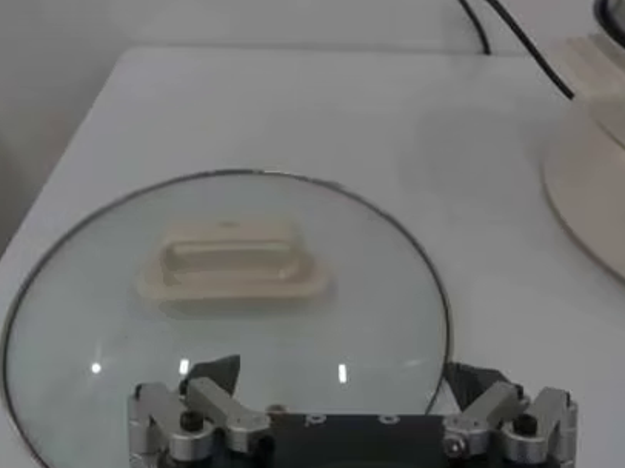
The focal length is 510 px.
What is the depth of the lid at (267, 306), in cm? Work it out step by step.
True size ≈ 28.8 cm
Opposite edges: (7, 407), (420, 248)
Size in the image = √((420 − 7)² + (407 − 248)²) = 443 px
Distance from the camera = focal length × true size / size in the image = 510 × 28.8 / 443 = 33.2 cm
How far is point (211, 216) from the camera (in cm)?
39.8
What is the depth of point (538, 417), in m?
0.157
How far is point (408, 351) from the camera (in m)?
0.322
